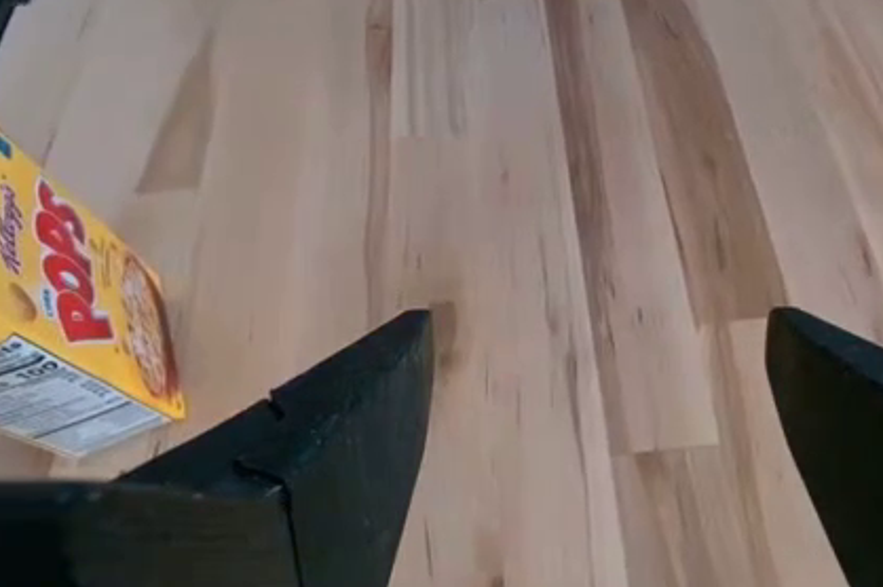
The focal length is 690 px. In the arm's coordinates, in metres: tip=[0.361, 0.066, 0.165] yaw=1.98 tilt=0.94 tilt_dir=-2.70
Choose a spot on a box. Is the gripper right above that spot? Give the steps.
Box: at (11, 324)
Going straight down, the gripper lands at: (595, 527)
Offset right in the picture ≈ -0.165 m
Offset up in the picture ≈ 0.034 m
Picture right, in the arm's axes = (cos(yaw), sin(yaw)) = (cos(1.98), sin(1.98)) = (-0.398, 0.917)
Picture up, in the arm's axes = (-sin(yaw), cos(yaw)) = (-0.917, -0.398)
Move = offset right · picture right + offset up · picture up = -0.165 · (-0.398, 0.917) + 0.034 · (-0.917, -0.398) = (0.034, -0.165) m
Target = tip + move = (0.361, 0.066) + (0.034, -0.165) = (0.395, -0.099) m
Distance to move = √(0.034² + (-0.165)²) = 0.168 m
Lined up (within 0.02 m)? 0.168 ≥ 0.02, so no
